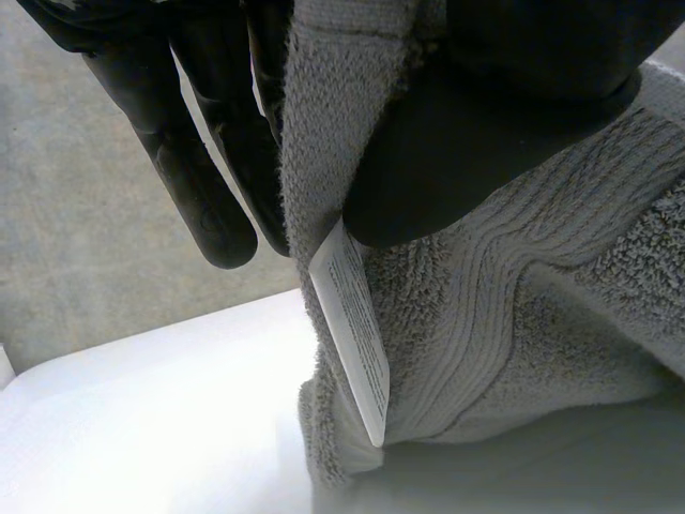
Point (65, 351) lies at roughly 67.1 centimeters from the camera.
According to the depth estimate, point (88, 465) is 37.8 centimeters from the camera.
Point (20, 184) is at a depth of 61.0 centimeters.
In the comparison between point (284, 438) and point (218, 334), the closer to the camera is point (284, 438).
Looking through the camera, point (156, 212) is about 67.4 centimeters away.
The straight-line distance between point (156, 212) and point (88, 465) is 40.2 centimeters.
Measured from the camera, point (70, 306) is 66.2 centimeters away.
